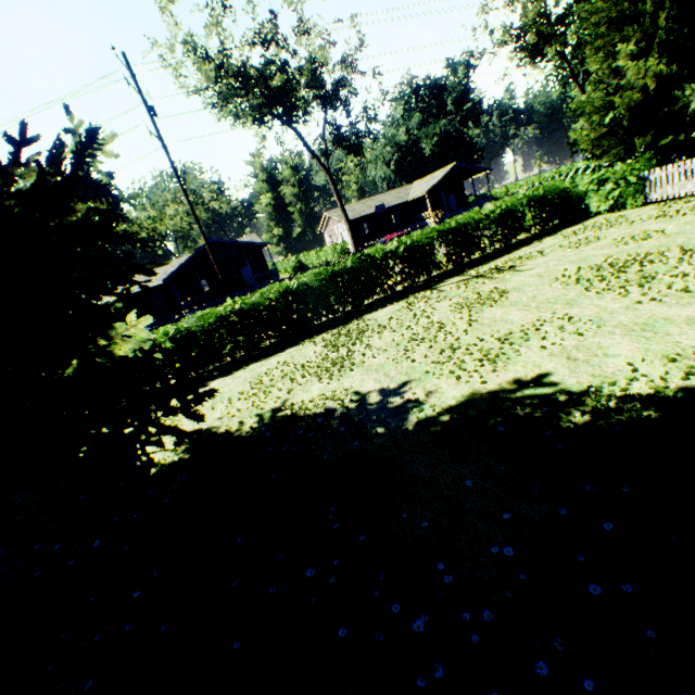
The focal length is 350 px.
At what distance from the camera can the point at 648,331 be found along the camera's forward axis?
5.60m

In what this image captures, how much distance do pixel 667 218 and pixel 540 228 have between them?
5.34 metres

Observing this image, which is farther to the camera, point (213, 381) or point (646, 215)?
point (646, 215)

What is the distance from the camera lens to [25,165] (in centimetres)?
525

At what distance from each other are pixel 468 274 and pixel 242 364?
9.27 m

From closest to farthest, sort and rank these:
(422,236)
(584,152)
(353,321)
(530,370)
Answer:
(530,370) < (353,321) < (422,236) < (584,152)

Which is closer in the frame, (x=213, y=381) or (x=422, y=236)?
(x=213, y=381)

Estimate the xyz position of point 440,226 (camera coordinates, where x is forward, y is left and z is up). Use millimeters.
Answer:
(15578, -4162, 5428)

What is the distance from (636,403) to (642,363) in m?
1.05

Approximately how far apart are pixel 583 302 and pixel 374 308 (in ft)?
23.8

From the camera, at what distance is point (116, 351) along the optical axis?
714 centimetres

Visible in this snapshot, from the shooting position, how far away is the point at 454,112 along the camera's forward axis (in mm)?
57750

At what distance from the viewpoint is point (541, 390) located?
5.09 m

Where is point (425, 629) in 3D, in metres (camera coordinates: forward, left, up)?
(2.68, -0.60, -2.17)

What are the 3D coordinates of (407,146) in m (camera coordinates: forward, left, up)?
(60.97, -10.57, 35.34)

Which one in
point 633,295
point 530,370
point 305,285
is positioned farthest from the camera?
point 305,285

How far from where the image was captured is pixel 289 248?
77.2 meters

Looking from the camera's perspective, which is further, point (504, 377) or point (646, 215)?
point (646, 215)

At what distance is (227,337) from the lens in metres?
12.3

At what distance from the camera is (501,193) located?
53.5 metres

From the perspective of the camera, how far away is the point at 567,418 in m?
4.27

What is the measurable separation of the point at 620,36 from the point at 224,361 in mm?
24137

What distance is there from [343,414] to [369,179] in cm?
7837
